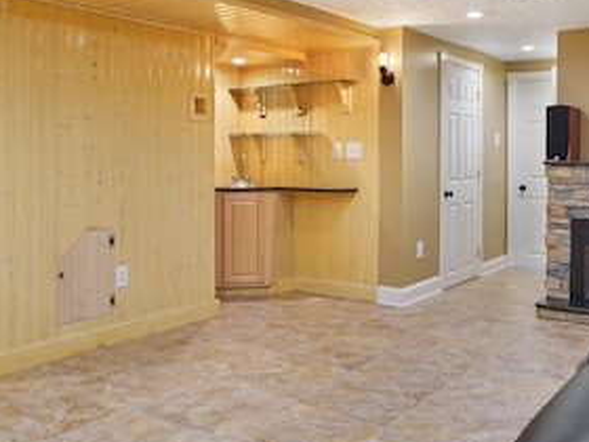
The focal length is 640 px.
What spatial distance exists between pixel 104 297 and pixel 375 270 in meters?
2.23

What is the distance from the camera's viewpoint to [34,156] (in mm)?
3960

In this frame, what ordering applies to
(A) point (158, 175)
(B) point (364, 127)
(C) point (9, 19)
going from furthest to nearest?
(B) point (364, 127), (A) point (158, 175), (C) point (9, 19)

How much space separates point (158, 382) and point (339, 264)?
8.02ft

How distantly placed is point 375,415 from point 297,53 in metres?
3.61

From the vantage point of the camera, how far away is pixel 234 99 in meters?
6.33

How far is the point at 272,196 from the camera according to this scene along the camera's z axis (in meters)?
5.77

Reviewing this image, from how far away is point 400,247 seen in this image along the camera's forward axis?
210 inches

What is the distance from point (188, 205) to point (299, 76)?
1.78 meters

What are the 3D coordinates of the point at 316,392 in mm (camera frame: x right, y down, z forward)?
(126, 879, 3426)

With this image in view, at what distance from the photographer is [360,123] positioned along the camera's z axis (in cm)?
551

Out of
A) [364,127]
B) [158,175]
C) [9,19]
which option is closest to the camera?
[9,19]

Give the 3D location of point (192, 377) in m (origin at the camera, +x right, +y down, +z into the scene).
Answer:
(-0.55, 0.86, 3.70)

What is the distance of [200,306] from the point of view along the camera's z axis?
5.01m

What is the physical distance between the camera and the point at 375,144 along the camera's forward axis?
213 inches

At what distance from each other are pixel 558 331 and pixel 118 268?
3087mm

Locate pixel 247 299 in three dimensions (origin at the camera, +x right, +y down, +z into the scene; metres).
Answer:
(-0.39, 0.67, 5.68)

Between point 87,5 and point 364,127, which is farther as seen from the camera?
point 364,127

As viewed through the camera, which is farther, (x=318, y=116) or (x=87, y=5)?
(x=318, y=116)

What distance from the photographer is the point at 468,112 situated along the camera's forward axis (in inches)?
241

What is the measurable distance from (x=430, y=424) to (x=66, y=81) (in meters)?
2.93

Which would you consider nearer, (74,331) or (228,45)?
(74,331)

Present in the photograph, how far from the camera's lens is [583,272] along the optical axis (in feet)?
16.1
